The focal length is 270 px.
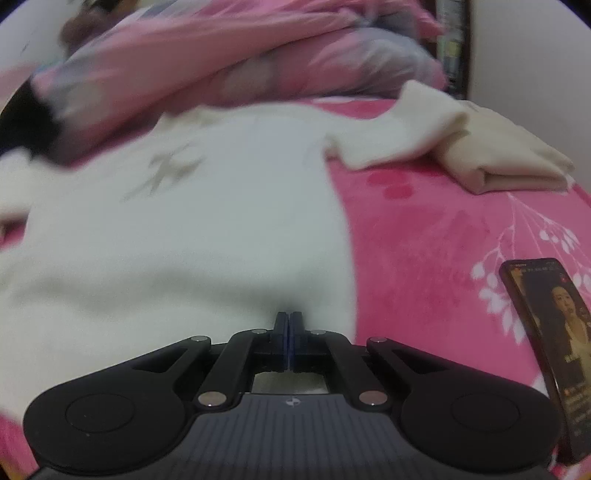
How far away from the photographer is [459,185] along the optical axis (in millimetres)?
259

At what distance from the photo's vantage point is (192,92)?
1.700ft

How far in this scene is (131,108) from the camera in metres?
0.47

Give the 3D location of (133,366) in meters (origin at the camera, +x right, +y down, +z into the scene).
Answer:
(-0.045, 0.032, 0.063)

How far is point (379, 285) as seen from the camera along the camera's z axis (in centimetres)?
16.6

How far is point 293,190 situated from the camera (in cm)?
23.9

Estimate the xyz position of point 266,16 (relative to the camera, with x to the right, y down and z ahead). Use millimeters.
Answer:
(-56, -476, 400)

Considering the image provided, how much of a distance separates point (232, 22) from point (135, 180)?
360mm

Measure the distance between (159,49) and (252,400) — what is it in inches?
22.88

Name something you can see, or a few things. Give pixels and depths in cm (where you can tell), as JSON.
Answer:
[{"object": "phone", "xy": [547, 332]}, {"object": "grey motif", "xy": [166, 174], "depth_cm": 31.2}, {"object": "folded beige garment", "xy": [506, 163], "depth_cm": 22.5}, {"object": "sleeve", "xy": [388, 133], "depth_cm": 31.9}]

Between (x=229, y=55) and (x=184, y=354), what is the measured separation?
588 millimetres

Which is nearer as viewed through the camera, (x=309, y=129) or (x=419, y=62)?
(x=309, y=129)

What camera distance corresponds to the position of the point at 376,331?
142 millimetres

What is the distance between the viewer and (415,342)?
134 millimetres

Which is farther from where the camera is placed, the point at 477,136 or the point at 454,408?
the point at 477,136

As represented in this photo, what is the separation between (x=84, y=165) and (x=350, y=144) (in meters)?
0.52

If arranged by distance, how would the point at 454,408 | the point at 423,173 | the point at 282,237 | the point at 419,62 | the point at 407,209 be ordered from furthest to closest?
the point at 419,62 → the point at 423,173 → the point at 407,209 → the point at 282,237 → the point at 454,408

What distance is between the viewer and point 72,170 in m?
0.45
